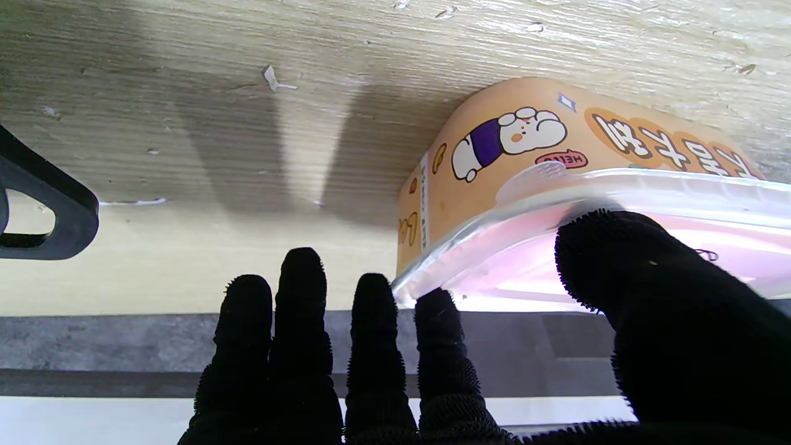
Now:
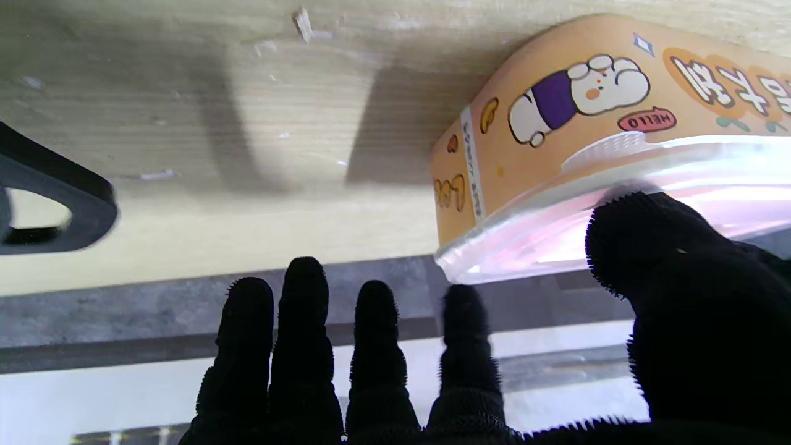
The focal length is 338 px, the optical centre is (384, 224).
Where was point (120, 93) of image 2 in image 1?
[121, 125]
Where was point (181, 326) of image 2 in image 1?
[163, 362]
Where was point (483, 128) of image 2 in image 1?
[434, 169]
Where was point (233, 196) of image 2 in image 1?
[219, 228]
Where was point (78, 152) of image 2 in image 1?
[82, 175]
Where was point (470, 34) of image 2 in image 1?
[415, 92]
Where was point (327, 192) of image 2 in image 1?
[308, 231]
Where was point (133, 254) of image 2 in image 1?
[126, 282]
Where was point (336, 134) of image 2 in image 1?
[309, 174]
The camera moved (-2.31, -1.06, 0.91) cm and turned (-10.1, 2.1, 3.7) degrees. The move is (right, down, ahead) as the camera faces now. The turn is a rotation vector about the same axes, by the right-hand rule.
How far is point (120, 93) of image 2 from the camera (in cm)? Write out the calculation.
Match in image 1: (121, 125)
Lens distortion: small
With the camera's turn undone = (121, 125) rotated by (10.1, -2.1, -3.7) degrees = (73, 72)
Shift in x = 73 - 120 = -47 px
Pixels from centre = 73 - 384 = -311 px
Depth = (focal length * move right - pixels from centre * move ahead) / shift = (338 * (-2.31) - (-311) * 0.91) / (-47) = (-780.78 - (-283.01)) / (-47) = -497.77 / (-47) = 10.6 cm
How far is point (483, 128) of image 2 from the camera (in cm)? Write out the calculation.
Match in image 1: (434, 169)
Lens distortion: small
With the camera's turn undone = (434, 169) rotated by (10.1, -2.1, -3.7) degrees = (418, 103)
Shift in x = 418 - 483 = -65 px
Pixels from centre = 418 - 384 = 34 px
Depth = (focal length * move right - pixels from centre * move ahead) / shift = (338 * (-2.31) - 34 * 0.91) / (-65) = (-780.78 - 30.94) / (-65) = -811.72 / (-65) = 12.5 cm
